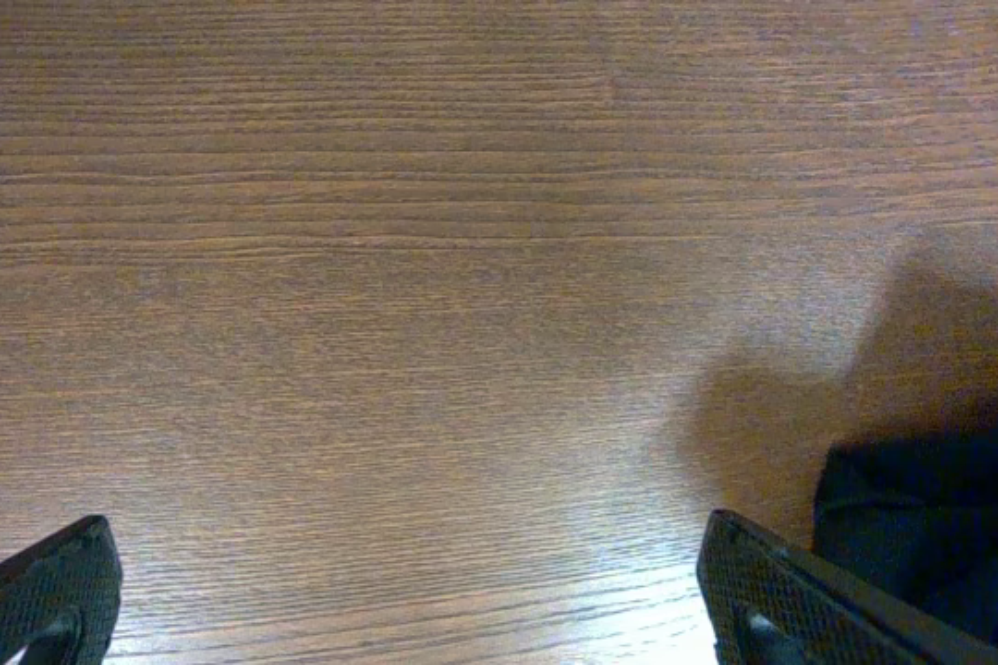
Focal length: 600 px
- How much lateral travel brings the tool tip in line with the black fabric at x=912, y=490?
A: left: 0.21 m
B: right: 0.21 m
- B
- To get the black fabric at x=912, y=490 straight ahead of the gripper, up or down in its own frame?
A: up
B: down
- B
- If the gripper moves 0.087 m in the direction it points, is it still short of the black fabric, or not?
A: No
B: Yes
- B
